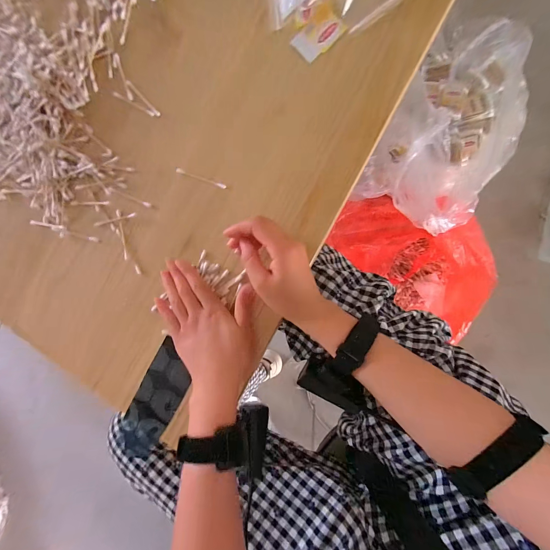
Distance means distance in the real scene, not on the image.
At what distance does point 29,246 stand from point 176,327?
27.8cm

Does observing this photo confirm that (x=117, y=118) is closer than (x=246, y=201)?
No

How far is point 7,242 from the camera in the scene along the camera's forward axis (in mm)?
418

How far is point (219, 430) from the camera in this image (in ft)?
0.895

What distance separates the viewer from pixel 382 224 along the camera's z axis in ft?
2.228

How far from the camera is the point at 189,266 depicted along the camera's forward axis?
0.351 metres

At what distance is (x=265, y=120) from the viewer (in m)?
0.338

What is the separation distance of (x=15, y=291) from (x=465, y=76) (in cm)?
102.1

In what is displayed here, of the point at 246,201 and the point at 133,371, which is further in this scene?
the point at 133,371

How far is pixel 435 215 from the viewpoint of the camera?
492mm

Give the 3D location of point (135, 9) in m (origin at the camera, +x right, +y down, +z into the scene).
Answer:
(-0.189, -0.360, 0.369)

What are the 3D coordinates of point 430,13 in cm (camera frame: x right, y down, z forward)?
(17.6, -29.6, 30.8)

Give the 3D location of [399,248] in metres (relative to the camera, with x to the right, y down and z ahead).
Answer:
(0.304, -0.064, 0.665)

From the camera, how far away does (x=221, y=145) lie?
1.153 ft

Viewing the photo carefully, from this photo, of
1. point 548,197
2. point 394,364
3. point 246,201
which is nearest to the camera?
point 394,364

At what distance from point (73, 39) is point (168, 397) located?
508 millimetres

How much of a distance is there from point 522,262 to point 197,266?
3.273 ft

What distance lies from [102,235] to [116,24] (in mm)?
288

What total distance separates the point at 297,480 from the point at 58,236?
1.553 ft

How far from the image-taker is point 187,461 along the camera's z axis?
10.50 inches

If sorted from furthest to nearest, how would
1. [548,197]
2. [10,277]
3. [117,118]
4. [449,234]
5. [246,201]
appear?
[548,197] → [449,234] → [10,277] → [117,118] → [246,201]

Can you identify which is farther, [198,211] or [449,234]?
[449,234]

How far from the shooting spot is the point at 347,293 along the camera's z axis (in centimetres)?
34.8
